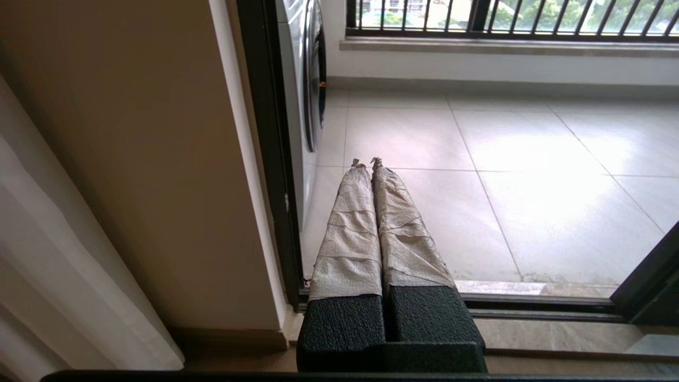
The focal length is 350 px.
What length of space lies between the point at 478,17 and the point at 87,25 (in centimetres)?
235.9

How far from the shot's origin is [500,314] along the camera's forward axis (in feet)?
3.584

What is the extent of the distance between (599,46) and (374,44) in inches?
56.57

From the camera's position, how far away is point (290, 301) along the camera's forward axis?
1075 mm

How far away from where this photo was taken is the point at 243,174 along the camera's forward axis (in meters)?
0.594

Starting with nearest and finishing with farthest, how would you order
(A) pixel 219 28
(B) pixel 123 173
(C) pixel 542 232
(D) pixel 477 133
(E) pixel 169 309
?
(A) pixel 219 28, (B) pixel 123 173, (E) pixel 169 309, (C) pixel 542 232, (D) pixel 477 133

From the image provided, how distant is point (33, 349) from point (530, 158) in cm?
199.7

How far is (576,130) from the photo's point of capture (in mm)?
1977

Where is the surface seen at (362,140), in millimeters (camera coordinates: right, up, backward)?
(130, 295, -1889)

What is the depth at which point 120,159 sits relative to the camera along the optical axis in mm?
597

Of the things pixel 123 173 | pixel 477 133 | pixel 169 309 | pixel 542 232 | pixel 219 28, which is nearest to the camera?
pixel 219 28

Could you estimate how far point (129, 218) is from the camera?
2.312ft

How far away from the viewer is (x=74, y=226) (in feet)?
2.080

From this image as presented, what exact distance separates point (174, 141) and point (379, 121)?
159.8cm

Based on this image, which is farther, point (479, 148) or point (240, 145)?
point (479, 148)

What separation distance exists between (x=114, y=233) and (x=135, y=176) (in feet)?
0.670

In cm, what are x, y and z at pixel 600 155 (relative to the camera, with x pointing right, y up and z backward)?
(137.5, 20.5, -179.8)

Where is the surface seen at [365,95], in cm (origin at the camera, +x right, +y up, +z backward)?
(17.4, 65.1, -227.4)

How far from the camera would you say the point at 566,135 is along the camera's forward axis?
1942mm

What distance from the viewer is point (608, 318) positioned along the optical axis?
3.451 feet

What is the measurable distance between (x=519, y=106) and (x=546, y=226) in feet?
3.482

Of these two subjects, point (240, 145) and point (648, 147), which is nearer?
point (240, 145)

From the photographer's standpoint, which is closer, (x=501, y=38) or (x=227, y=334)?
(x=227, y=334)
